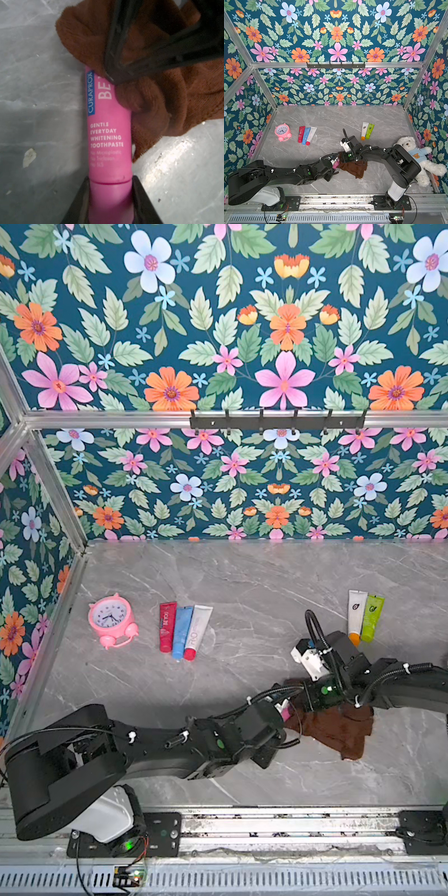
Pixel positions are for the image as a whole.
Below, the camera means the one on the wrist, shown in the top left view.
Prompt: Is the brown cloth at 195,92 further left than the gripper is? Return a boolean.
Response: False

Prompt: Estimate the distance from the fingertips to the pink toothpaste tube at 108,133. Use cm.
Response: 3.7 cm.

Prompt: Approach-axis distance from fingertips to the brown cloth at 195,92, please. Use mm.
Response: 40 mm.

